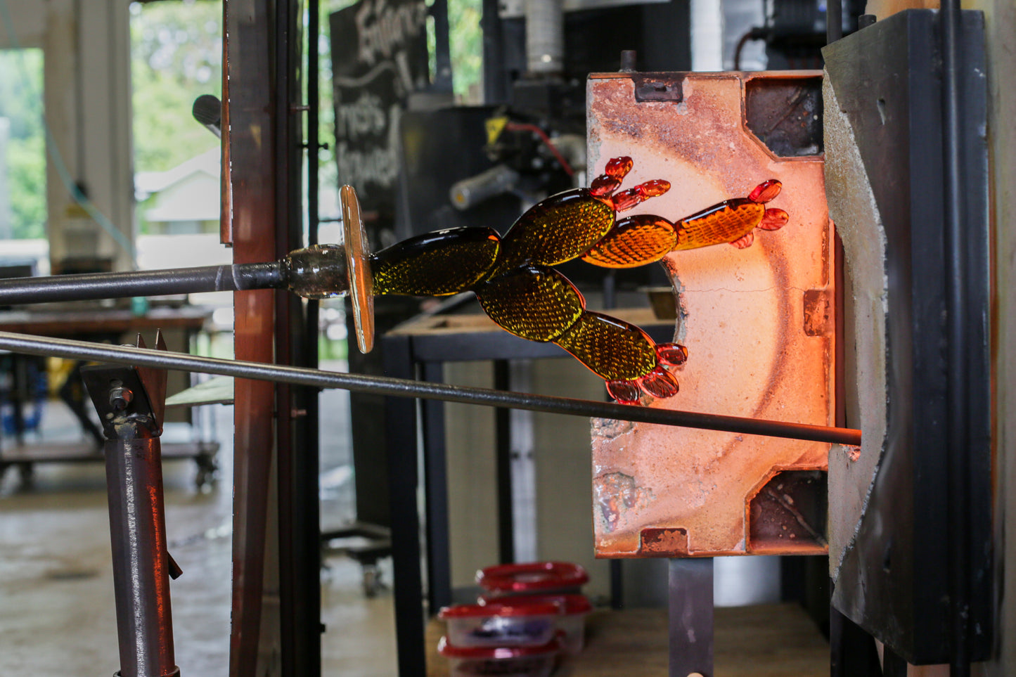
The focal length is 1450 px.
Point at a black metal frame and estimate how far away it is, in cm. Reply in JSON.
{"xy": [926, 335], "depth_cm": 130.4}
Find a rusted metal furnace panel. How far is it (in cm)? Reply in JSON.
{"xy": [725, 319], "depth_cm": 145.6}
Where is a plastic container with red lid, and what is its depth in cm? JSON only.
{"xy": [500, 660], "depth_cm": 205.4}
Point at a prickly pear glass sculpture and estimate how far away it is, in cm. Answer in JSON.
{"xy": [563, 240], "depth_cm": 128.7}
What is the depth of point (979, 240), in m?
1.305
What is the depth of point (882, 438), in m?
1.342
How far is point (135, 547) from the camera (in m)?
1.332
